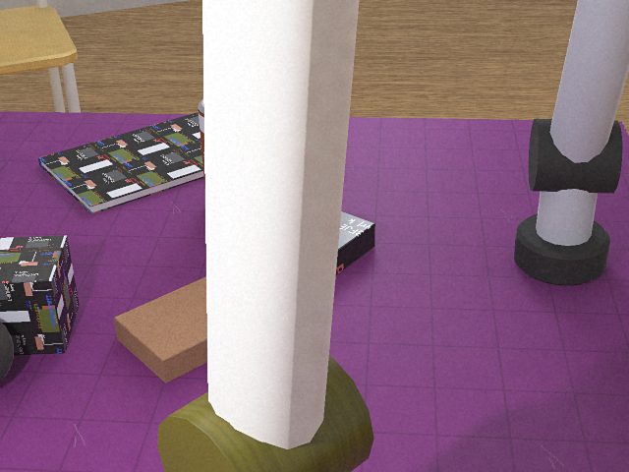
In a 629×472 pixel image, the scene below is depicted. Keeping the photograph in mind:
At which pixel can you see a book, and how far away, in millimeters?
(130,164), 1094 millimeters

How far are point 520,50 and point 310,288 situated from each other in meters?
3.28

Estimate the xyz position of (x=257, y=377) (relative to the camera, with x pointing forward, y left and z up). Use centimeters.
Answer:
(39.8, 2.4, -5.9)

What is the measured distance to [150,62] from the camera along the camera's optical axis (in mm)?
3465

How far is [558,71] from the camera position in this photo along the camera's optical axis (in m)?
3.31

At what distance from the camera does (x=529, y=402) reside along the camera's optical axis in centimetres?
74.7

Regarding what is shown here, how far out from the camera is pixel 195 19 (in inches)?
152.67

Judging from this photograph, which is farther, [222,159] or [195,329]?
[195,329]

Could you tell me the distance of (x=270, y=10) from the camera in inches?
11.99

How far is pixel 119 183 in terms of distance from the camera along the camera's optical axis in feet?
3.46

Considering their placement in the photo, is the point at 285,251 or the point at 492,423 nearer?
the point at 285,251

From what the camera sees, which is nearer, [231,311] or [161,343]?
[231,311]

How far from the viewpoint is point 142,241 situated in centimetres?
96.7

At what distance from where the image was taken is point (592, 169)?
2.718 ft

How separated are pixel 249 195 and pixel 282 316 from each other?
58mm

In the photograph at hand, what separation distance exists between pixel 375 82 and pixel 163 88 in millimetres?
726

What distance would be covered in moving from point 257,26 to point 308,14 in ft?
0.06

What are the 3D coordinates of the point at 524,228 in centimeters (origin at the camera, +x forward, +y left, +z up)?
(90.6, -20.0, 0.7)
